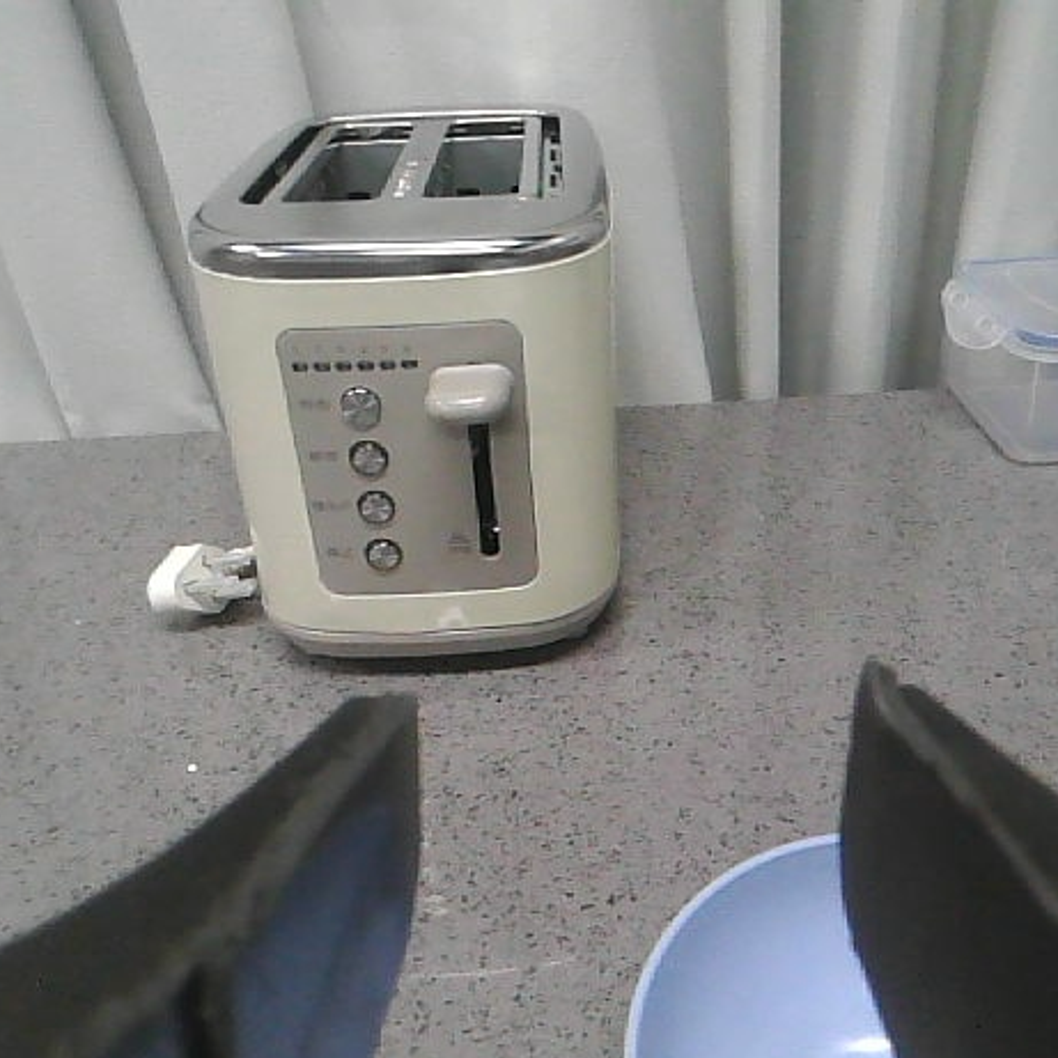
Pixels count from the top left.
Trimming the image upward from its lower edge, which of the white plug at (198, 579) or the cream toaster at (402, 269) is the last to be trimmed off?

the cream toaster

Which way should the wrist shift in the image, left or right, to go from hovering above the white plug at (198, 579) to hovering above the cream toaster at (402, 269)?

right

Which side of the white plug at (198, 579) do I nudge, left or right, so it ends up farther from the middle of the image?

right

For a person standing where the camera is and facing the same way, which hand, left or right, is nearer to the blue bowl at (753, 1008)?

right

